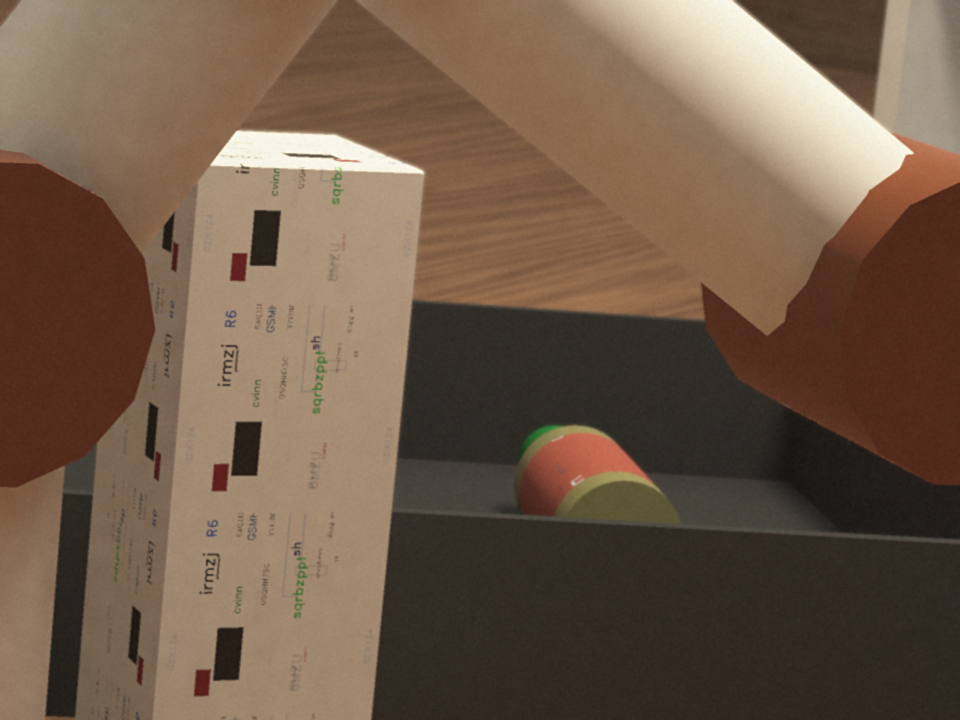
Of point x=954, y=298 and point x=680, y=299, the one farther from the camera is point x=680, y=299.
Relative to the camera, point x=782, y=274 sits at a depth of 858 mm.
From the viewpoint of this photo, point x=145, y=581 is 976 mm away.
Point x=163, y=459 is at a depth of 963 mm.
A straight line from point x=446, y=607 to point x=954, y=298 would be 298 mm long.
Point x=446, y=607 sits 1094 mm from the camera.
